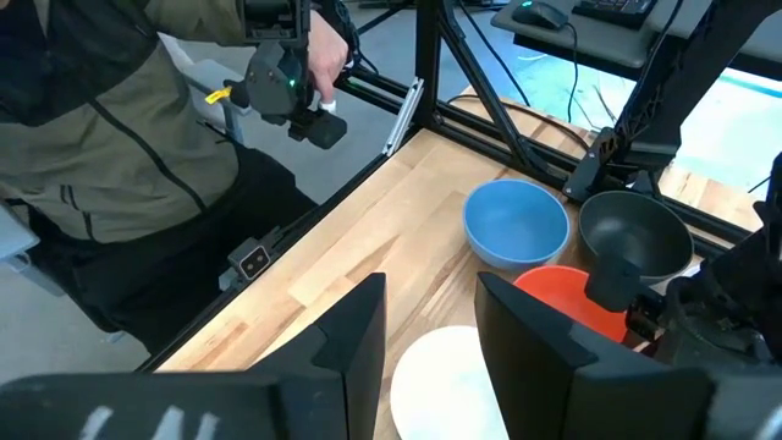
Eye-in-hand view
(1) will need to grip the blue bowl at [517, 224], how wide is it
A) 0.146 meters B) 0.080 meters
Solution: A
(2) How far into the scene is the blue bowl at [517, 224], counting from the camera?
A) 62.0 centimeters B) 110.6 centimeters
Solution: A
